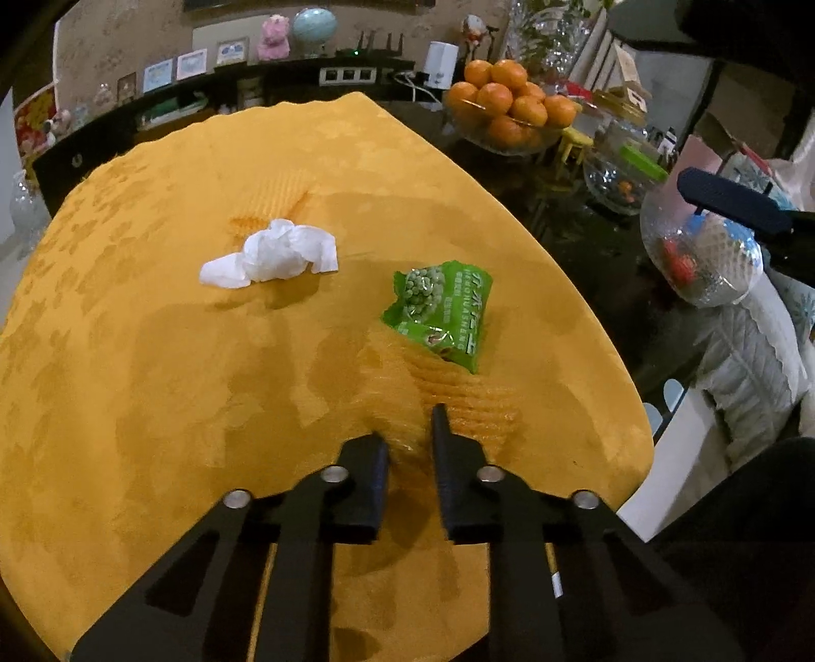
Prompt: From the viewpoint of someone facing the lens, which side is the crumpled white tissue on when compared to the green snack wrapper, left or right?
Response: right

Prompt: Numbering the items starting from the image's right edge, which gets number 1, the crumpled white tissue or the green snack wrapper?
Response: the green snack wrapper

